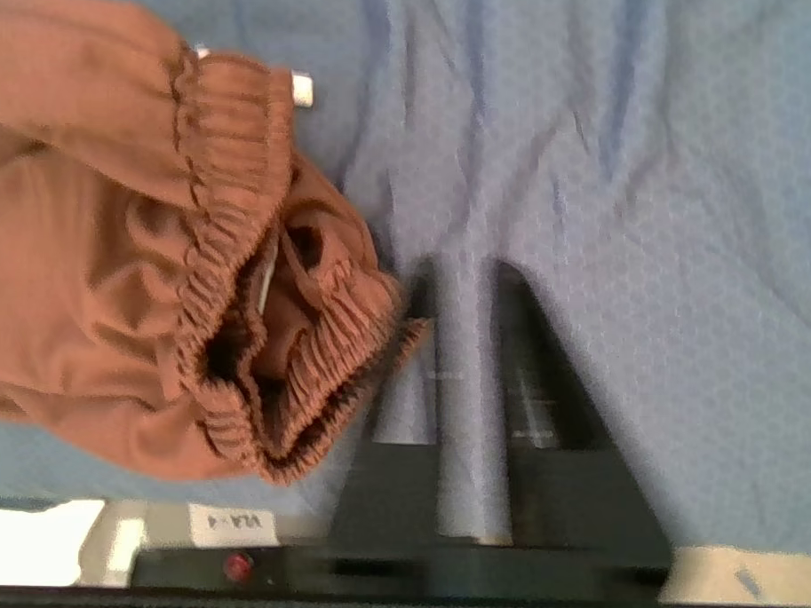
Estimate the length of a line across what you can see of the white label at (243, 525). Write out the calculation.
True span ≈ 10.0 cm
Opposite edges: (190, 525), (274, 525)
Span in the image = 274 − 190 = 84 px
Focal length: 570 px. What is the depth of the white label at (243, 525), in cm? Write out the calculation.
Distance = focal length × true span / span in the image = 570 × 10.0 / 84 = 67.9 cm
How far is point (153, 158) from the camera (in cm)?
22.1
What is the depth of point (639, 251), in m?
0.25
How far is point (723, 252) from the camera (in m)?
0.24
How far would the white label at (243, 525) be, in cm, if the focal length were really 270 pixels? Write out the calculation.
Distance = focal length × true span / span in the image = 270 × 10.0 / 84 = 32.1 cm
